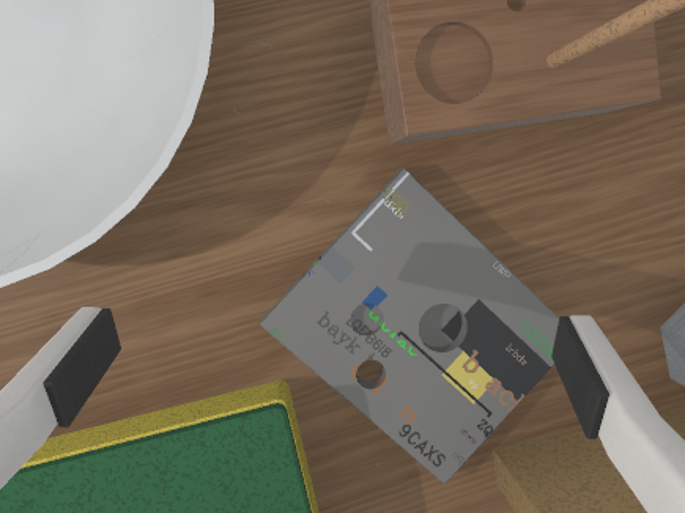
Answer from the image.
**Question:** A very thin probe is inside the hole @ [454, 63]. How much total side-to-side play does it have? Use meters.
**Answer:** 0.025

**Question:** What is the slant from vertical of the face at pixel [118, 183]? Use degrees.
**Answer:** 39

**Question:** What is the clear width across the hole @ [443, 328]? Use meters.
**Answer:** 0.018

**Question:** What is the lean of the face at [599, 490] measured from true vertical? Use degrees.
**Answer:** 0

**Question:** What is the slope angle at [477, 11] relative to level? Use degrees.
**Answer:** 0

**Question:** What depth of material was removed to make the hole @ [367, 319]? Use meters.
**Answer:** 0.003

